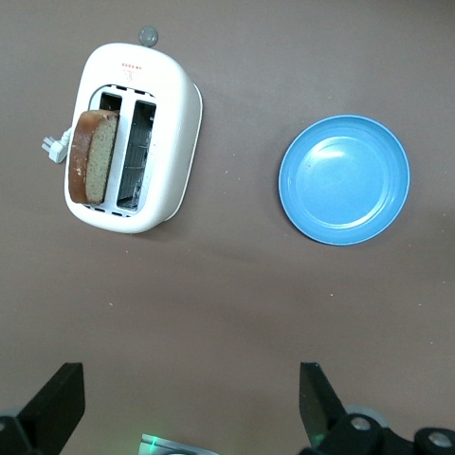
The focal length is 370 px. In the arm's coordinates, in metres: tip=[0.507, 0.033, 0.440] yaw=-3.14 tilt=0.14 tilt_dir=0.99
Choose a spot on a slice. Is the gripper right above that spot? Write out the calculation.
Slice: at (96, 125)
Going straight down, the gripper lands at: (230, 214)
Gap right in the picture: about -0.128 m
Gap up in the picture: about 0.127 m
Picture right, in the arm's axes = (cos(yaw), sin(yaw)) = (cos(-3.14), sin(-3.14)) = (-1.000, -0.002)
Picture up, in the arm's axes = (-sin(yaw), cos(yaw)) = (0.002, -1.000)
Move = gap right * picture right + gap up * picture up = -0.128 * (-1.000, -0.002) + 0.127 * (0.002, -1.000) = (0.128, -0.127) m
Goal = tip + move = (0.507, 0.033) + (0.128, -0.127) = (0.635, -0.094) m
Length of the move = sqrt(0.128^2 + (-0.127)^2) = 0.180 m
Lined up (within 0.02 m)? 0.180 >= 0.02, so no
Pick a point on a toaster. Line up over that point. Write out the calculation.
Toaster: at (136, 81)
Going straight down, the gripper lands at: (230, 214)
Gap right in the picture: about -0.100 m
Gap up in the picture: about 0.180 m
Picture right, in the arm's axes = (cos(yaw), sin(yaw)) = (cos(-3.14), sin(-3.14)) = (-1.000, -0.002)
Picture up, in the arm's axes = (-sin(yaw), cos(yaw)) = (0.002, -1.000)
Move = gap right * picture right + gap up * picture up = -0.100 * (-1.000, -0.002) + 0.180 * (0.002, -1.000) = (0.100, -0.180) m
Goal = tip + move = (0.507, 0.033) + (0.100, -0.180) = (0.607, -0.147) m
Length of the move = sqrt(0.100^2 + (-0.180)^2) = 0.206 m
Lined up before moving (within 0.02 m)? 0.206 >= 0.02, so no
